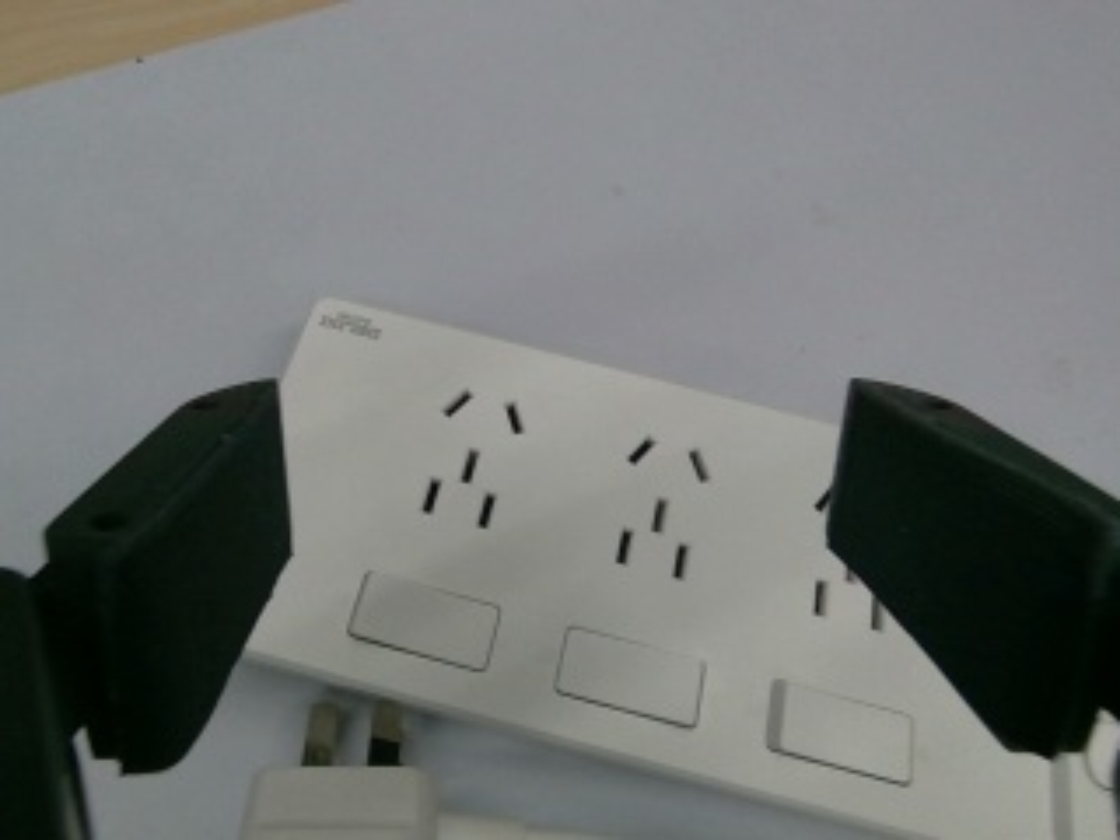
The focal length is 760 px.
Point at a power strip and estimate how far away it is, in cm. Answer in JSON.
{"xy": [565, 579], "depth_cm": 16.4}
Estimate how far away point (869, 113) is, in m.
0.257
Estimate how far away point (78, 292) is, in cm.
21.1
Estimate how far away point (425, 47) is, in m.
0.255
